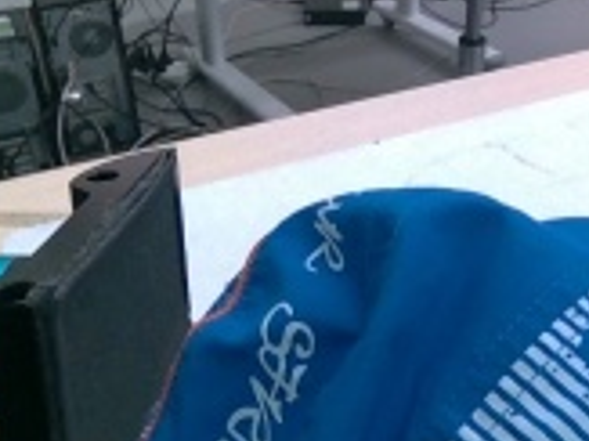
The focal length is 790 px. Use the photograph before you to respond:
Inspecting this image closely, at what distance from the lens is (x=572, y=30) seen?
7.199 feet

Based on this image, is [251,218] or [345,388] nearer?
[345,388]

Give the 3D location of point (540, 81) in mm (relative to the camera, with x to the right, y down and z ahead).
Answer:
(170, -96, 524)

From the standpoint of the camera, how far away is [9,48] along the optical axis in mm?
1412

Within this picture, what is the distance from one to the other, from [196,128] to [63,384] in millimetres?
1731

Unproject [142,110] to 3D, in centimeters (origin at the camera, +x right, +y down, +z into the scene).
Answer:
(-35.3, -26.2, 188.0)

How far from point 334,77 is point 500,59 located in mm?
425

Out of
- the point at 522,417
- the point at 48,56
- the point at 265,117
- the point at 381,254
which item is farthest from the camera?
the point at 265,117

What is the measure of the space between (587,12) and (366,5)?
0.687m

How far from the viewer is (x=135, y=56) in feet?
6.733

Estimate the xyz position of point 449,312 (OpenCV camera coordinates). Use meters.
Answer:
(0.032, 0.018, 0.158)

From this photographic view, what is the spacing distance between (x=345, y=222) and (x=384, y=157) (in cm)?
23.5

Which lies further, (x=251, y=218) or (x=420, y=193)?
(x=251, y=218)

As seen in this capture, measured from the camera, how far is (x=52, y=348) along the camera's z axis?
2.81 inches

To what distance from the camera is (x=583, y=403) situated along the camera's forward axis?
5.57 inches

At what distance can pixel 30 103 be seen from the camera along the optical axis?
146.7cm

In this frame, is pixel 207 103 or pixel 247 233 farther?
pixel 207 103

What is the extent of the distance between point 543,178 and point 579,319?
0.249 meters

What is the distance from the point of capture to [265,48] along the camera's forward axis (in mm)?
2194

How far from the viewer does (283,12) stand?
7.946 ft

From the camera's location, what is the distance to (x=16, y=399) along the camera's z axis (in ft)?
0.238

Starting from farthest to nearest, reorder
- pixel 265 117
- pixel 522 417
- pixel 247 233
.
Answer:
pixel 265 117 → pixel 247 233 → pixel 522 417

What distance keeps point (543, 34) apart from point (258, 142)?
6.355 ft
